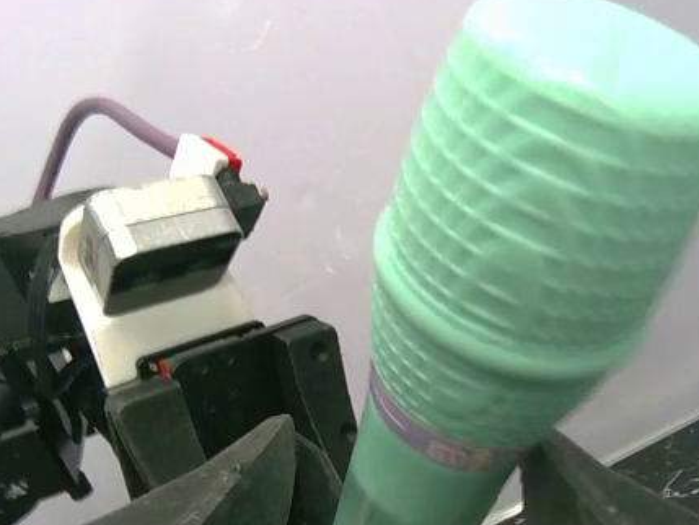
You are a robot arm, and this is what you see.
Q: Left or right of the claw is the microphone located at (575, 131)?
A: right
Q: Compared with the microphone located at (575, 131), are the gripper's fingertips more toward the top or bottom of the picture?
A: bottom
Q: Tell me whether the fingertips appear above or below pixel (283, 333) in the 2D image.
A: below
